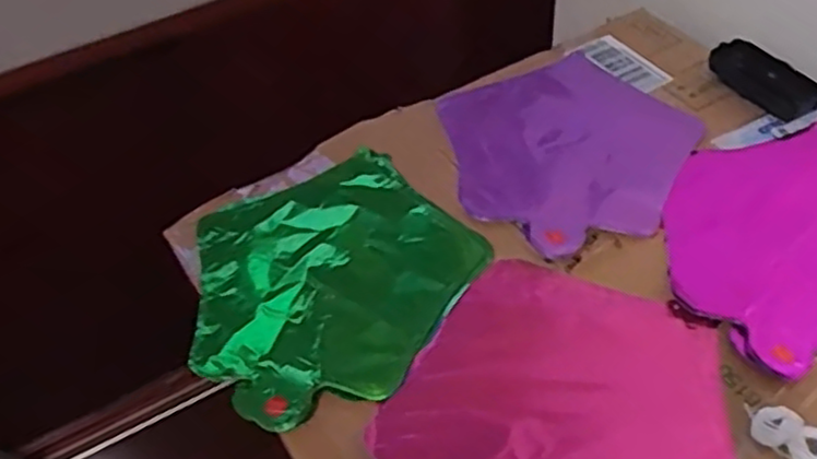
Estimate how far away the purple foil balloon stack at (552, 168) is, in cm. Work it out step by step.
Edge pixels: (442, 125), (703, 125)
Real size ≈ 24.0 cm
Size in pixels = 703 - 442 = 261 px
Focal length ≈ 760 px
Distance from the camera = focal length · real size / size in pixels = 760 · 24.0 / 261 = 69.9 cm
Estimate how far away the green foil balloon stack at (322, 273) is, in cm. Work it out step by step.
Edge pixels: (387, 156), (201, 377)
Real size ≈ 23.3 cm
Size in pixels = √((387 - 201)² + (377 - 156)²) = 289 px
Distance from the camera = focal length · real size / size in pixels = 760 · 23.3 / 289 = 61.3 cm
